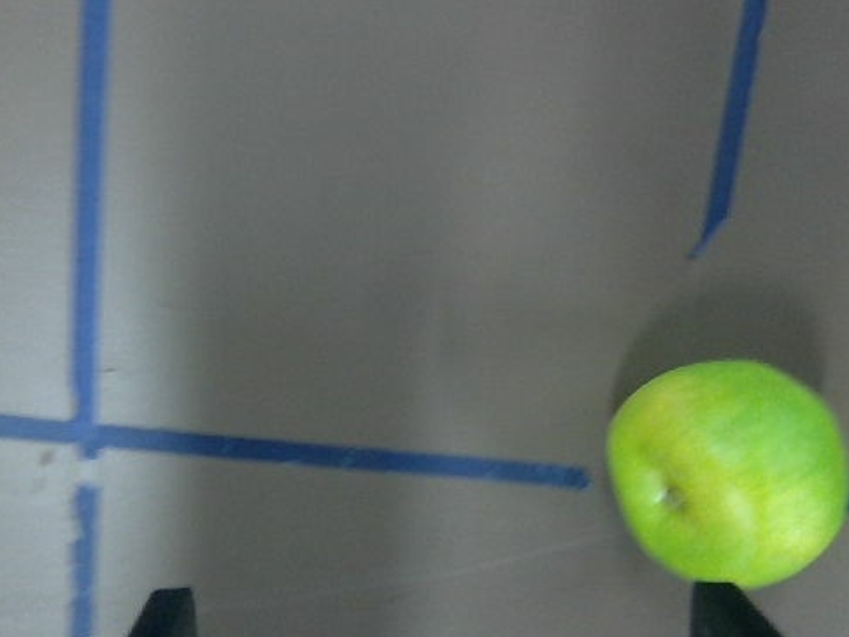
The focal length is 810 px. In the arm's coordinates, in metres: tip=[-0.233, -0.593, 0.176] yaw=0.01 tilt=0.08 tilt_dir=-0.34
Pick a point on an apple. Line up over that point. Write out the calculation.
Apple: at (728, 472)
Spot straight below the gripper: (376, 393)
Offset right in the image ≈ 0.120 m
Offset up in the image ≈ -0.021 m
Image right, in the arm's axes = (cos(yaw), sin(yaw)) = (cos(0.01), sin(0.01)) = (1.000, 0.010)
Image up, in the arm's axes = (-sin(yaw), cos(yaw)) = (-0.010, 1.000)
Move = offset right · image right + offset up · image up = 0.120 · (1.000, 0.010) + (-0.021) · (-0.010, 1.000) = (0.120, -0.020) m
Goal = tip + move = (-0.233, -0.593) + (0.120, -0.020) = (-0.113, -0.613) m
Distance to move = √(0.120² + (-0.020)²) = 0.122 m
Lined up before the move (within 0.02 m)? 0.122 ≥ 0.02, so no
